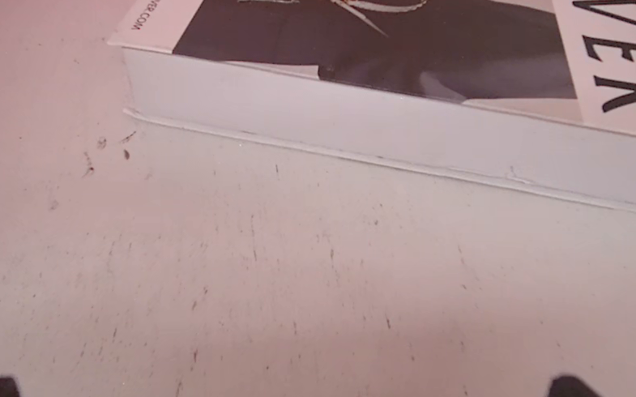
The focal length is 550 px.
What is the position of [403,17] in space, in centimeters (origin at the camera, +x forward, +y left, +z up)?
(26.1, -4.2, 8.4)

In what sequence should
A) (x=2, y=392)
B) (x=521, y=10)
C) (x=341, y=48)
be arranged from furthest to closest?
1. (x=521, y=10)
2. (x=341, y=48)
3. (x=2, y=392)

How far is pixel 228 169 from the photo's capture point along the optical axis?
250 millimetres

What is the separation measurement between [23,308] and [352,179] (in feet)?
0.46

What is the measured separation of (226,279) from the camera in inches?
8.58

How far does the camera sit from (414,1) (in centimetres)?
27.0

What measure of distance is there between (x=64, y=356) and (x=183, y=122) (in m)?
0.11

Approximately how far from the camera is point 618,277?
9.11 inches

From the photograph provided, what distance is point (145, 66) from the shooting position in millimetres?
240

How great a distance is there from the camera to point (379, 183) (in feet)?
0.82

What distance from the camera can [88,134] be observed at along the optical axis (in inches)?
10.14

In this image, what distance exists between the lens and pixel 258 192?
243 millimetres

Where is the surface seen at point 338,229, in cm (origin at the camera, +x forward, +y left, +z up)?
(23.5, -0.8, -1.1)

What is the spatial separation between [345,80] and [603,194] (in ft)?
0.40

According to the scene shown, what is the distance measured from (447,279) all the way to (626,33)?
0.15 m

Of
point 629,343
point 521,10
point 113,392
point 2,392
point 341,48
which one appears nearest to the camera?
point 2,392

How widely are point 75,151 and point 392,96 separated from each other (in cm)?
14.8

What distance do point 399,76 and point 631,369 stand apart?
13.0 cm

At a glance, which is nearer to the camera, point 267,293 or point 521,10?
point 267,293

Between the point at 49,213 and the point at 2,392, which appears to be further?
the point at 49,213

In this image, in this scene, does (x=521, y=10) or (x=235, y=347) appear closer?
(x=235, y=347)

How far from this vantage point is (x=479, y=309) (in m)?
0.22

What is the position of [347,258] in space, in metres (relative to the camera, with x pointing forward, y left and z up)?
(0.227, -0.011, -0.021)
